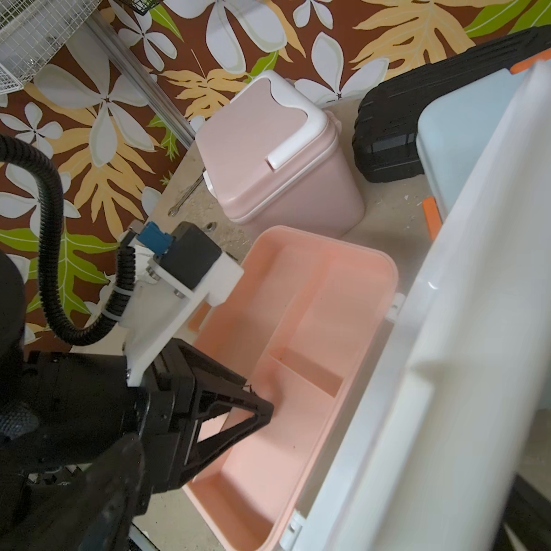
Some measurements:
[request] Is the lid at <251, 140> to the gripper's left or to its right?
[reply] Going by the photo, left.
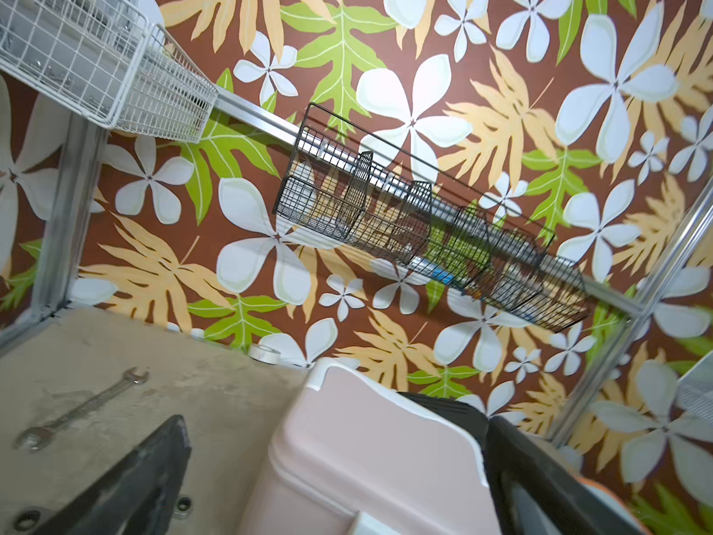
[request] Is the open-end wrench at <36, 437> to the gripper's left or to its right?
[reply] Going by the photo, left.
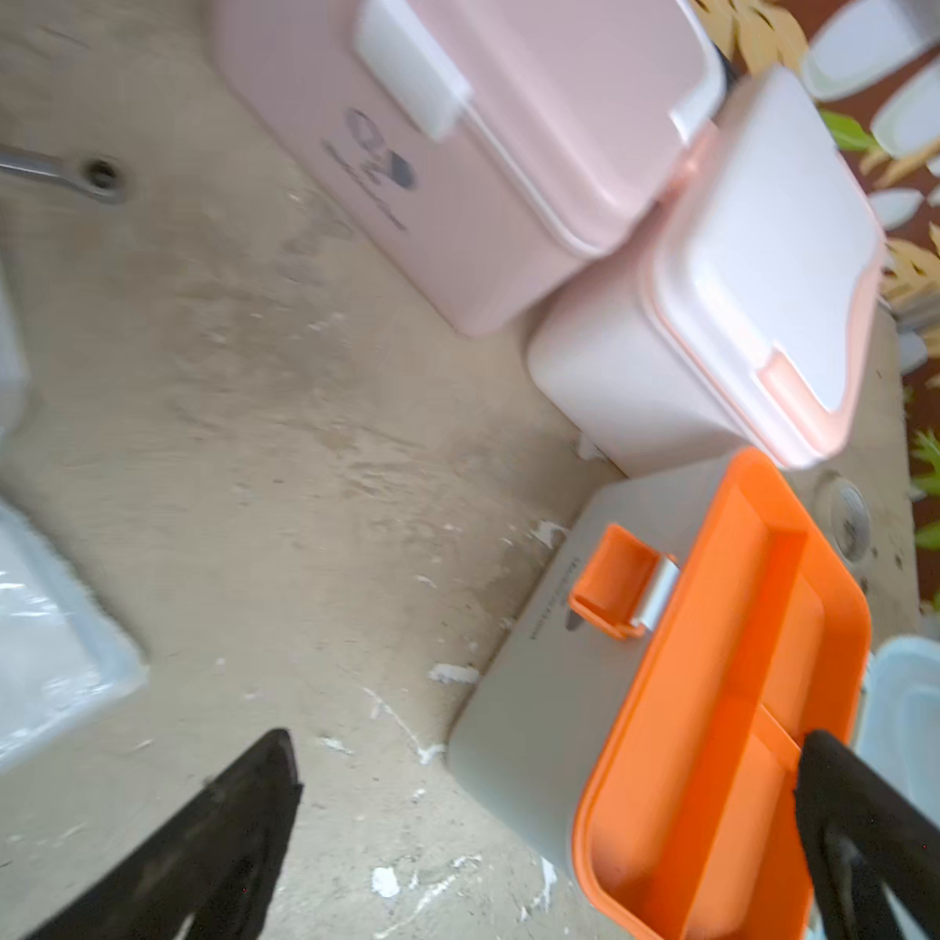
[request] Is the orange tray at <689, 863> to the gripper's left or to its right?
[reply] Going by the photo, right.
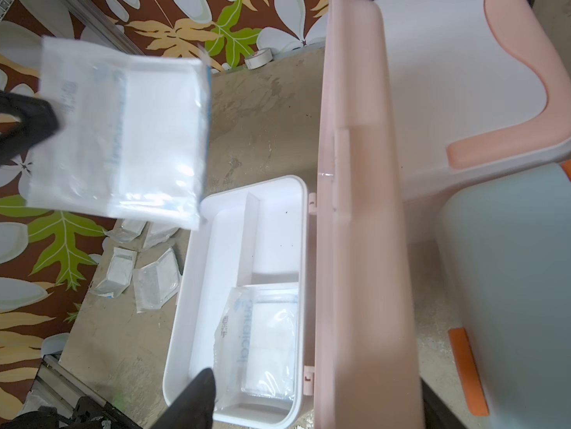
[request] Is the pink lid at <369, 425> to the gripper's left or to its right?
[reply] Going by the photo, right.
